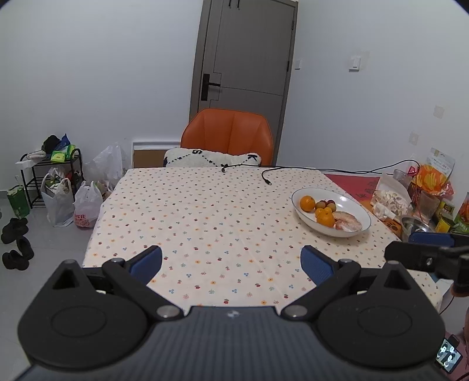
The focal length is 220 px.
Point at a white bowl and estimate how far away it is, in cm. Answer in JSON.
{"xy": [356, 207], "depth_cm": 50.9}
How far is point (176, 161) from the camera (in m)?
1.00
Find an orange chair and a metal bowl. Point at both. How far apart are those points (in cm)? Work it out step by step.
Orange chair: pixel (228, 135), depth ≈ 113.2 cm
Metal bowl: pixel (416, 226), depth ≈ 44.6 cm
Gap across the image ≈ 67.5 cm
Depth gap = 113.2 - 44.6 = 68.6 cm
Total distance = √(gap across the image² + depth gap²) = √(67.5² + 68.6²) = 96.2 cm
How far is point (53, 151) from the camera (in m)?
1.32
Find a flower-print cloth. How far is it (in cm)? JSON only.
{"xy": [205, 220], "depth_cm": 44.7}
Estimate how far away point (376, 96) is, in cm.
93.6
